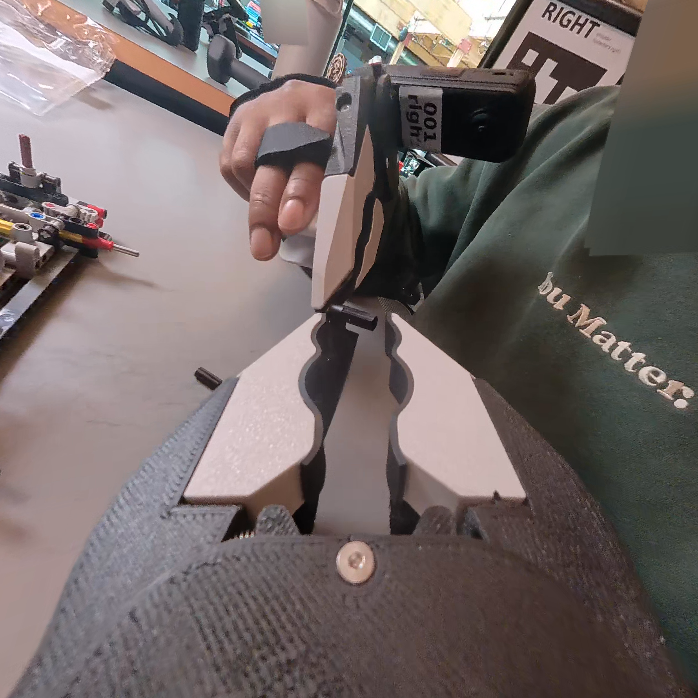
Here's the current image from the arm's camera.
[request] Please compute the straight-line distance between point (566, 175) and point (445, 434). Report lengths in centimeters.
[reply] 29.0 cm
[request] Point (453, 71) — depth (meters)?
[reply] 0.188 m
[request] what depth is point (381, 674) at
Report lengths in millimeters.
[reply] 40 mm
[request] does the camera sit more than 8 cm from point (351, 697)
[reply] No
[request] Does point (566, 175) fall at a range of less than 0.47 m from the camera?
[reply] Yes
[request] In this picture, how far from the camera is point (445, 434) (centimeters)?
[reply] 7.7 cm
